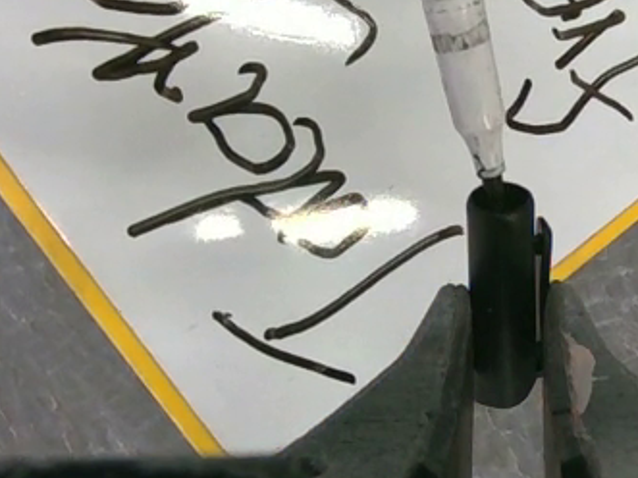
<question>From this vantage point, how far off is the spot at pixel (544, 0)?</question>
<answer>0.279 metres</answer>
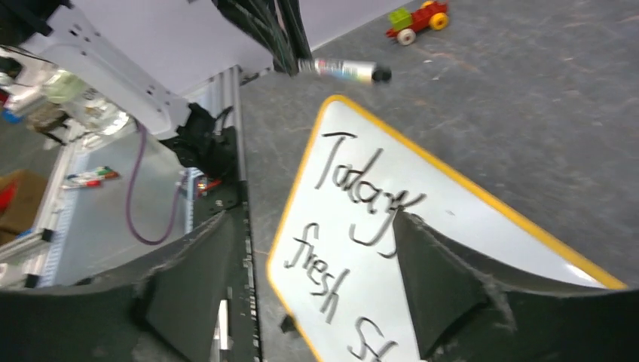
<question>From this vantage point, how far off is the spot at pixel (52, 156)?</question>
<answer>2.641 metres</answer>
